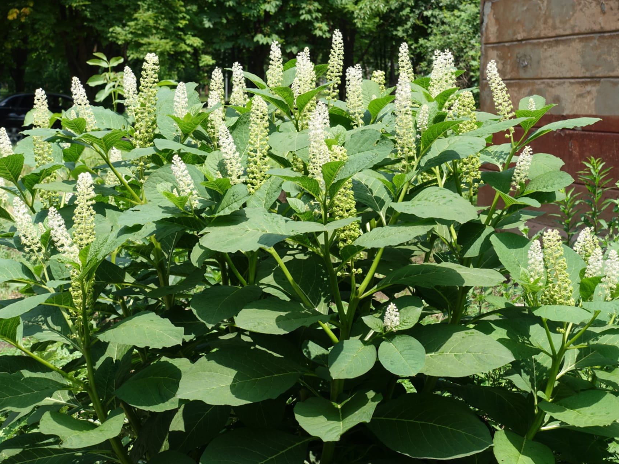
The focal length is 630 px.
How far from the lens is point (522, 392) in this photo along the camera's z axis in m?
2.40

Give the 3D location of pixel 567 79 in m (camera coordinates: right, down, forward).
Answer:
(2.28, -1.35, 5.60)

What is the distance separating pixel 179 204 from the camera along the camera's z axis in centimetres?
163

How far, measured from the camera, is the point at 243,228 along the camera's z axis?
5.28 ft

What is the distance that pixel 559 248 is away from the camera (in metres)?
1.73

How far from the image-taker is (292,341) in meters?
2.03

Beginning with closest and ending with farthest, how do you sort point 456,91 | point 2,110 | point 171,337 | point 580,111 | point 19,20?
point 171,337
point 456,91
point 580,111
point 19,20
point 2,110

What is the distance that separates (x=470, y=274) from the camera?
165 centimetres

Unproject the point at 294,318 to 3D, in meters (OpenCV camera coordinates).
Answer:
(-0.04, 0.23, 1.65)

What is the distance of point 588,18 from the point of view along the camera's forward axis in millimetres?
5297

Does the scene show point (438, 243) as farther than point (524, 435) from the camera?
Yes

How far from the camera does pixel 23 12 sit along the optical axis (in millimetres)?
21000

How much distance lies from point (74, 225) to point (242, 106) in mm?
800

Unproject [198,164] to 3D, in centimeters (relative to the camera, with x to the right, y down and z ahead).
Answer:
(-39, -24, 218)

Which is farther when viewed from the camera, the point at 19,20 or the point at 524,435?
the point at 19,20

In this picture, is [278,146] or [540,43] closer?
[278,146]

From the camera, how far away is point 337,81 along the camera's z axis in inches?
92.3

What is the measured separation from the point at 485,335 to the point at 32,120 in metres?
2.27

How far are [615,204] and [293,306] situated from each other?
4.08 meters

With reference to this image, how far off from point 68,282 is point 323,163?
78 centimetres

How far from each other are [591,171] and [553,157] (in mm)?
2373

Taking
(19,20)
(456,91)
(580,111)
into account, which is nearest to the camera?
(456,91)

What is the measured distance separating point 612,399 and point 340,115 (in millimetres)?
1252
